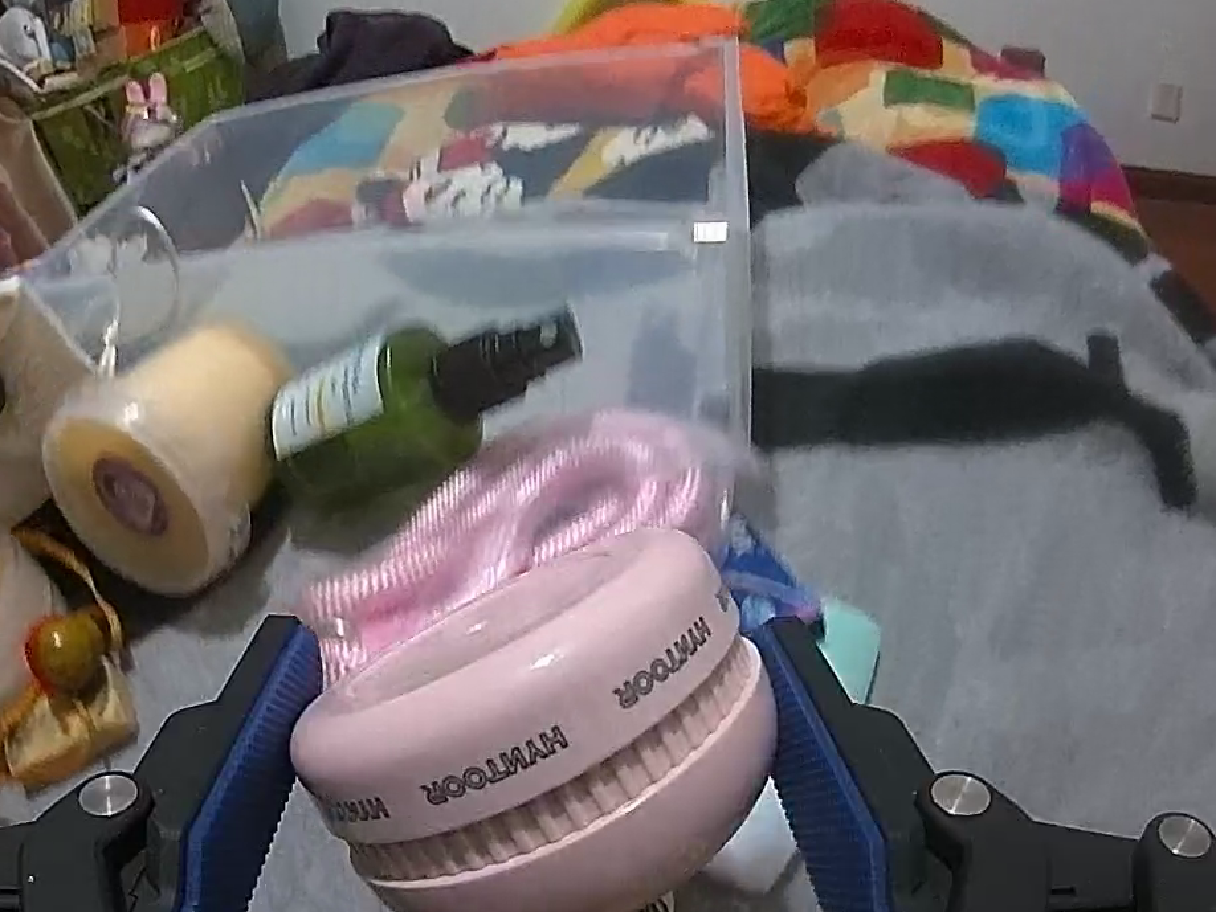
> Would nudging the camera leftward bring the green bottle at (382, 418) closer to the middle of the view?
yes
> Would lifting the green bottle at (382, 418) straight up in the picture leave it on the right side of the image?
no
